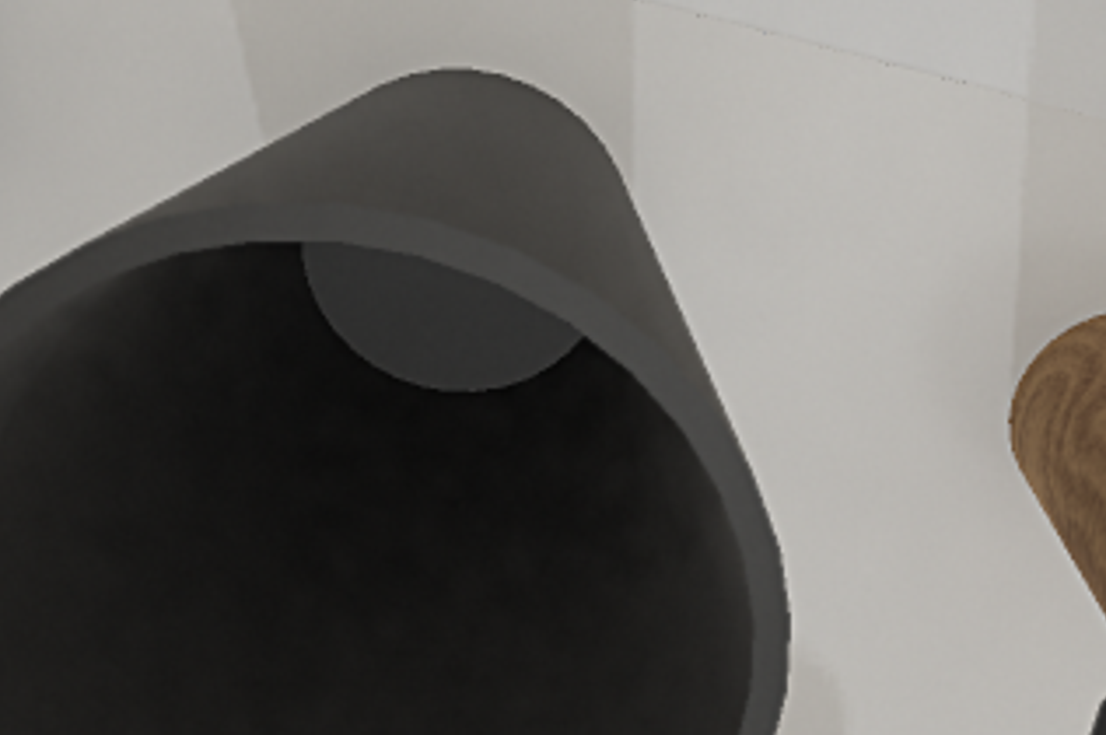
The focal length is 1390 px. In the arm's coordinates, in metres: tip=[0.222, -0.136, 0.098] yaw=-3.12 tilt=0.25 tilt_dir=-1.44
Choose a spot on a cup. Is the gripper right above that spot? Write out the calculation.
Cup: pixel (337, 533)
Going straight down, the gripper lands at: (547, 250)
Gap right in the image ≈ -0.026 m
Gap up in the image ≈ -0.026 m
Image right, in the arm's axes = (cos(yaw), sin(yaw)) = (cos(-3.12), sin(-3.12)) = (-1.000, -0.022)
Image up, in the arm's axes = (-sin(yaw), cos(yaw)) = (0.022, -1.000)
Move = gap right × image right + gap up × image up = -0.026 × (-1.000, -0.022) + (-0.026) × (0.022, -1.000) = (0.025, 0.027) m
Target = tip + move = (0.222, -0.136) + (0.025, 0.027) = (0.247, -0.109) m
Length of the move = √(0.025² + 0.027²) = 0.037 m
Lined up (within 0.02 m)? 0.037 ≥ 0.02, so no
